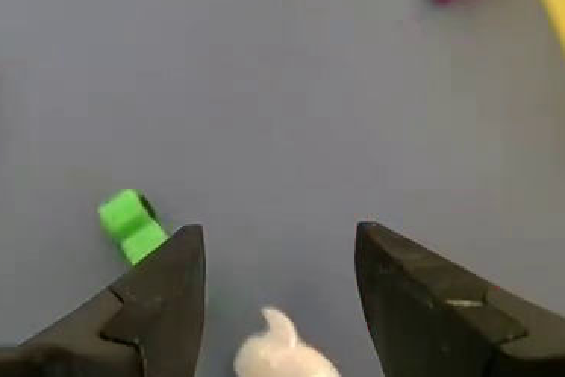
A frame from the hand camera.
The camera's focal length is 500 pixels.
Prompt: Would the right arm have the shorter reach to the green trinket @ (132, 226), if arms stood at the photo's left and right edges?
(A) no (B) yes
Response: A

Prompt: If a visual-servo error is the white trinket @ (290, 374)'s pixel position minus the green trinket @ (132, 226)'s, does the x part of that error point right or left?
(A) left (B) right
Response: B

Prompt: If a horizontal line swept up the image from its bottom edge, which would it touch first, the green trinket @ (132, 226) or the white trinket @ (290, 374)?
(A) the green trinket (B) the white trinket
Response: B

